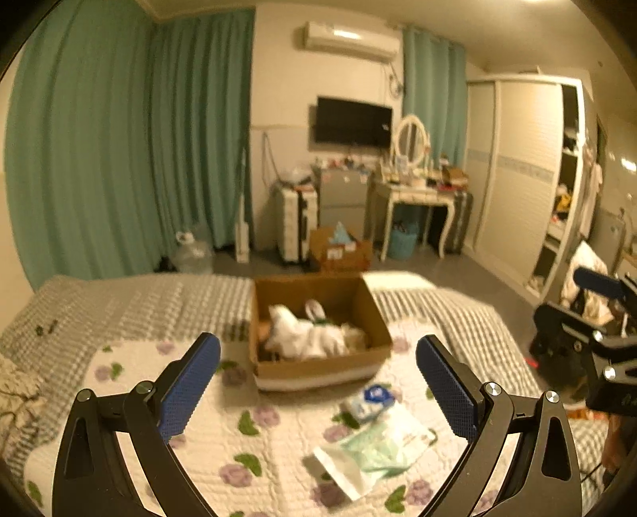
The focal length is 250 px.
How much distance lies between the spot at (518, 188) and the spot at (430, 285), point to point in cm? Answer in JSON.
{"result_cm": 183.0}
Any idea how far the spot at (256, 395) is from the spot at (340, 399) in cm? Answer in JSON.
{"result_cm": 14.3}
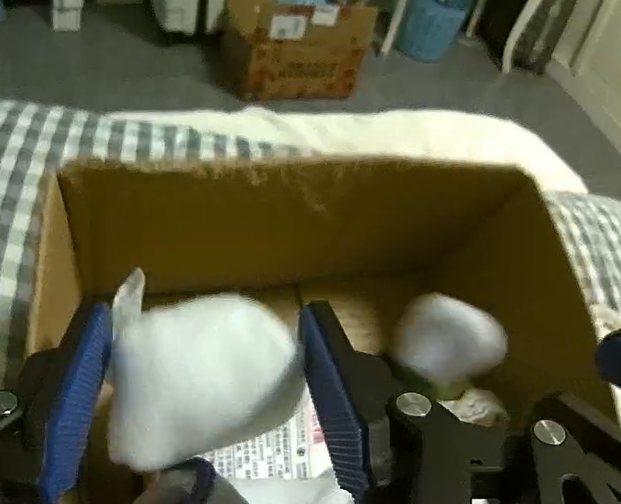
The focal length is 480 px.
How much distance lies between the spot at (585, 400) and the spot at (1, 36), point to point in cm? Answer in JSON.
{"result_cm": 193.3}
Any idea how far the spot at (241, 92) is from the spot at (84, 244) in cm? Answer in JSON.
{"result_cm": 135.8}
